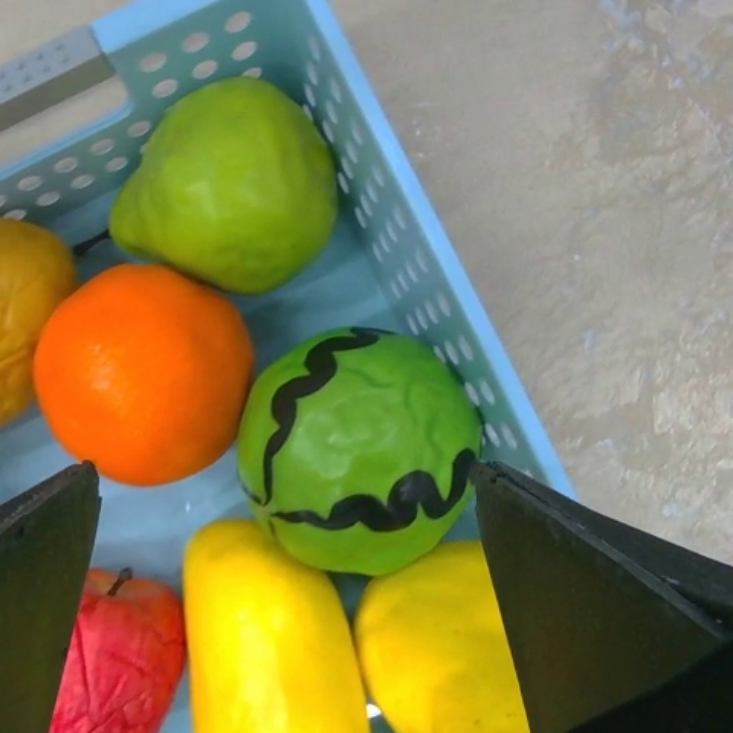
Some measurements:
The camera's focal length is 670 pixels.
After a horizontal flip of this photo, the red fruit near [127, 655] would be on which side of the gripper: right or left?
right
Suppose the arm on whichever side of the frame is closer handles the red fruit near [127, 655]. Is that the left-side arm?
yes
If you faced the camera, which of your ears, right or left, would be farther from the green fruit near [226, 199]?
left
